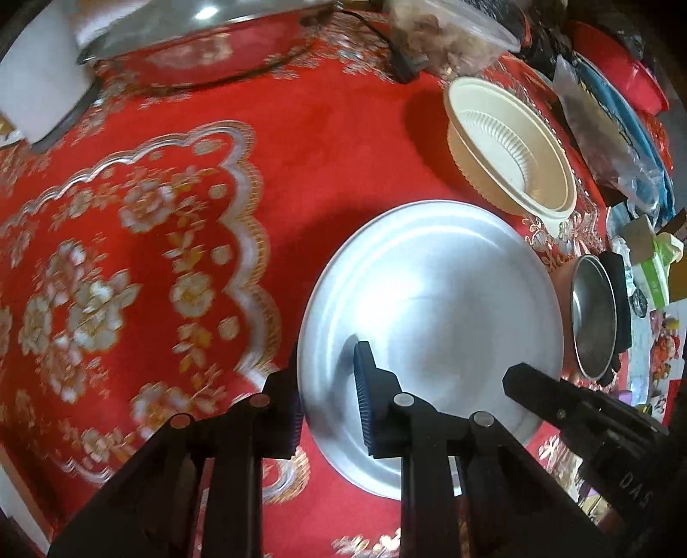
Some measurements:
So how far away from us is the spot at (407,287) in this picture?
A) 6.4 cm
B) 12.7 cm
B

how far is it the spot at (391,461) to the spot at (133,380)
A) 30.4 cm
B) 59.0 cm
C) 15.7 cm
C

Work out whether the spot at (266,329) or the spot at (391,461) is the more distant one.
A) the spot at (391,461)
B) the spot at (266,329)
B

What depth would a depth sensor at the camera report for the spot at (133,380)?
A) 12.6 cm
B) 23.7 cm
A

